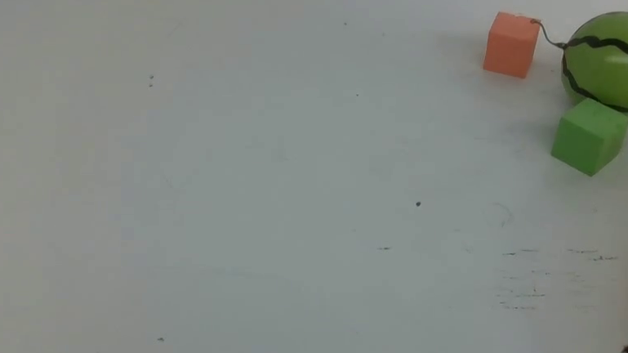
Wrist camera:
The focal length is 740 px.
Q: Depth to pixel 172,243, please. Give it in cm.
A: I'd estimate 46.2 centimetres.
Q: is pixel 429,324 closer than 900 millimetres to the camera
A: Yes
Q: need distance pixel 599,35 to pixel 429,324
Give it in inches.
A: About 9.8 inches apart.
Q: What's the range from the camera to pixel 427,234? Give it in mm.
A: Looks like 465 millimetres.
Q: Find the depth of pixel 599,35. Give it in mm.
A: It's about 513 millimetres away.
